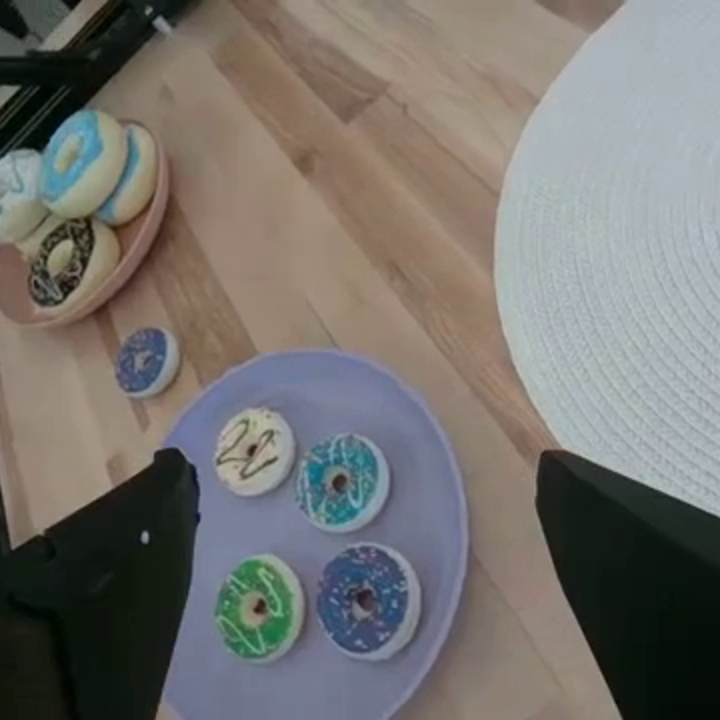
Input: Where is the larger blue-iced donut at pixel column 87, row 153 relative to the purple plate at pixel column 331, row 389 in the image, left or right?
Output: left
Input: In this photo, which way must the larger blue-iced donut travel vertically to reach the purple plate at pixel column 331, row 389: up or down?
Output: down
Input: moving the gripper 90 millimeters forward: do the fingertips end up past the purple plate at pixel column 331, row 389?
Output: no
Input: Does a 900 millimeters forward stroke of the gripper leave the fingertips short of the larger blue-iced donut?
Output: no
